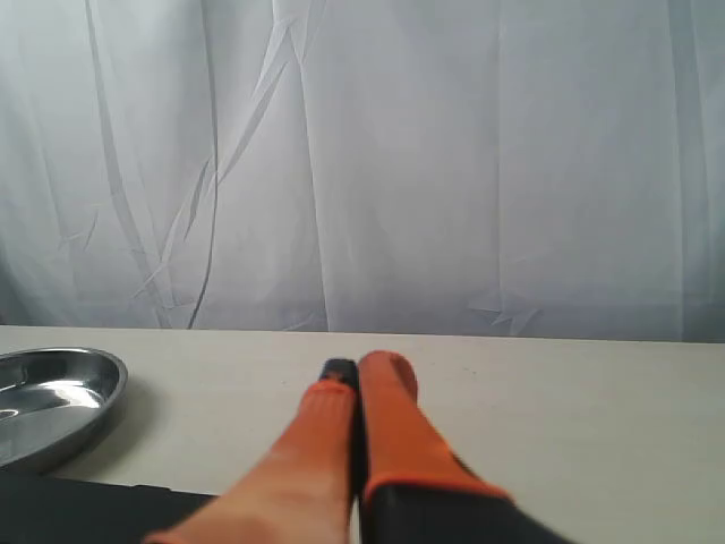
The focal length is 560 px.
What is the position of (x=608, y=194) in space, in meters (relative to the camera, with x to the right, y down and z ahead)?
(0.291, -0.065, 0.660)

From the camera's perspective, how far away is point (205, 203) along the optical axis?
2.463ft

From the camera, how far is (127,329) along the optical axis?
791mm

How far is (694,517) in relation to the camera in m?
0.383

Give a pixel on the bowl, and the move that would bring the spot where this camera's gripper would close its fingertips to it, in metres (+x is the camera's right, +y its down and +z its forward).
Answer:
[52,401], offset (-0.321, 0.127, 0.469)

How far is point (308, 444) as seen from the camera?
8.2 centimetres

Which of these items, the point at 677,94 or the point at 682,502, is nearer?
the point at 682,502

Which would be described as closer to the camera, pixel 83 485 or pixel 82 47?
pixel 83 485

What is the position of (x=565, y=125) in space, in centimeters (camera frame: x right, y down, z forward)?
(23.4, -14.2, 64.1)

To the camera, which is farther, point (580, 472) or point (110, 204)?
point (110, 204)

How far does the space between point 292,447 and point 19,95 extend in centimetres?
82.2

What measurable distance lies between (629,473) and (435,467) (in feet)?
1.411

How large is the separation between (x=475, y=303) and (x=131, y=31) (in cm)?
54.4

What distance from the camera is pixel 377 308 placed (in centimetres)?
76.3

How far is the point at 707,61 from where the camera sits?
23.20 inches

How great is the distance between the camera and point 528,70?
0.626 metres

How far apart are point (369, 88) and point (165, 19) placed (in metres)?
0.254

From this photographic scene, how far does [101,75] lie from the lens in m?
0.708
